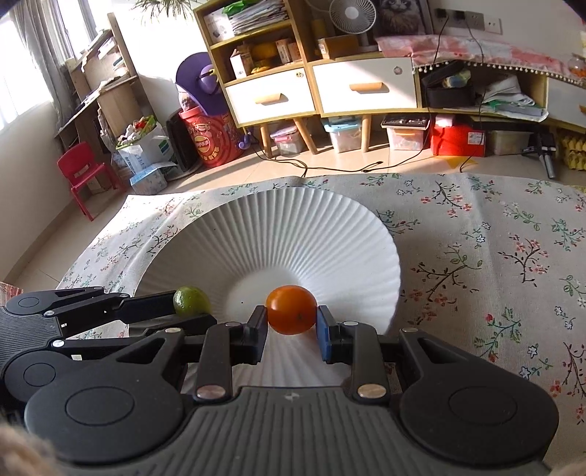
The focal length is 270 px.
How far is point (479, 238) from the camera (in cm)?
19.1
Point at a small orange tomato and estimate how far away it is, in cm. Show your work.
Location: (292, 308)
Edge pixels: (287, 285), (296, 334)
Apparent size = √((296 - 287)² + (334 - 285)²) = 50 px
Real size ≈ 2.6 cm
Distance from the camera = focal length × real size / apparent size = 270 × 2.6 / 50 = 14.0 cm
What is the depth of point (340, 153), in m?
1.076
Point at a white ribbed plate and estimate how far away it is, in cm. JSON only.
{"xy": [318, 240], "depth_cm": 22.2}
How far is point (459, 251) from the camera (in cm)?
19.2
